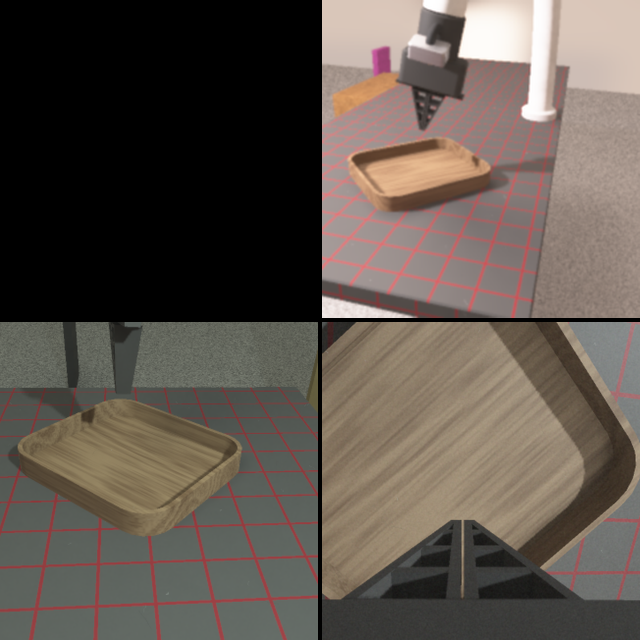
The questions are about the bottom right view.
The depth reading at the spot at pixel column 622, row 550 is 0.281 m.
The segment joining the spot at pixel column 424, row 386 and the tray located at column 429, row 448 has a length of 0.038 m.
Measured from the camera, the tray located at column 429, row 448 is 0.214 m away.
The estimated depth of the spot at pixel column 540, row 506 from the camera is 0.247 m.
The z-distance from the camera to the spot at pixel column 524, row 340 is 0.210 m.
